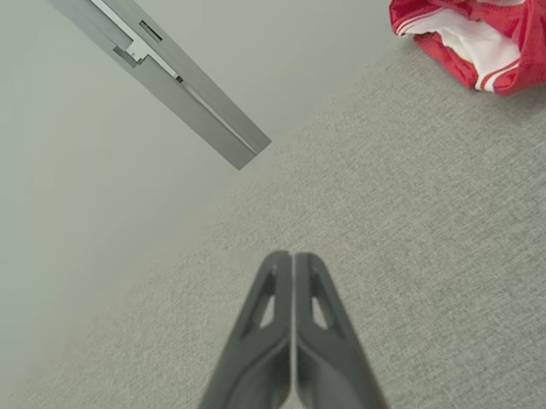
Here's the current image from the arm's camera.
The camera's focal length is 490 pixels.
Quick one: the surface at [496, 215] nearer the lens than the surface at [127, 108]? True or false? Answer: true
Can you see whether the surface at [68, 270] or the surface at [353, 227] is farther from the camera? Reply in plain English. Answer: The surface at [68, 270], I'd say.
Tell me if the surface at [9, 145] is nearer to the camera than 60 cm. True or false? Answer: false
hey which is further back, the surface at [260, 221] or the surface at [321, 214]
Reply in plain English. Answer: I'd go with the surface at [260, 221].
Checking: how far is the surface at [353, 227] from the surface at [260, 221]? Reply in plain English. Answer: I'd say 9.7 cm.
